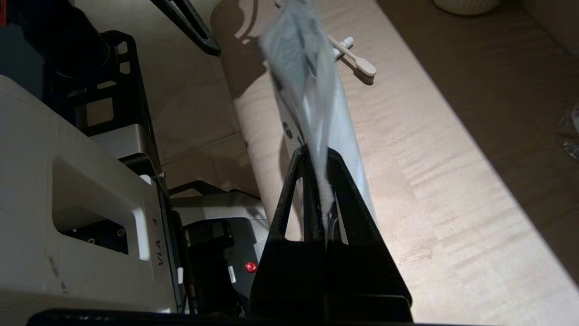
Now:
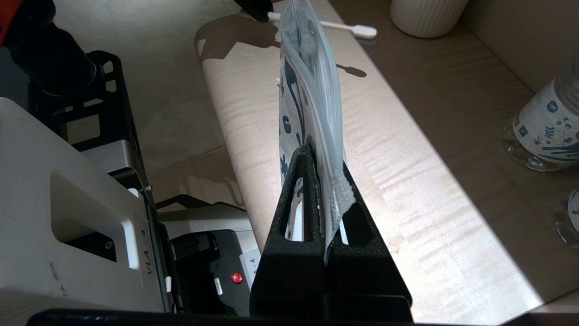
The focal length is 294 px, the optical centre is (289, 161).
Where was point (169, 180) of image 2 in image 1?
[185, 166]
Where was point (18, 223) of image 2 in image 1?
[12, 215]
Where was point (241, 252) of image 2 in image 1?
[256, 241]
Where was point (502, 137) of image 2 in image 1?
[557, 131]
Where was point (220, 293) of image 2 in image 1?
[233, 281]
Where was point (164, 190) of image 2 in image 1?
[179, 176]
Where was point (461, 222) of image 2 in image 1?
[504, 225]
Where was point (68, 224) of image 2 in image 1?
[76, 212]
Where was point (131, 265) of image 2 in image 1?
[141, 256]
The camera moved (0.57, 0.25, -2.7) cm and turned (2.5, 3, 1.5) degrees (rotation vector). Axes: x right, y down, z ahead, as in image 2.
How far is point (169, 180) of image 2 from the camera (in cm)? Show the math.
In image 1: (185, 166)
Lens distortion: small
With the camera's turn undone = (185, 166) rotated by (-2.5, -3, -1.5) degrees = (167, 182)
Shift in x = 167 - 169 = -2 px, too small to triangulate
Estimated depth ≈ 113.0 cm
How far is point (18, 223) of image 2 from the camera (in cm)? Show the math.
In image 1: (12, 215)
Lens distortion: small
With the camera's turn undone = (12, 215) rotated by (-2.5, -3, -1.5) degrees = (-20, 240)
Shift in x = -20 - 18 = -38 px
Pixels from centre = -20 - 289 = -309 px
Depth = (focal length × move right - pixels from centre × move ahead) / shift = (294 × 0.57 - (-309) × (-2.7)) / (-38) = (167.58 - 834.3) / (-38) = -666.72 / (-38) = 17.5 cm
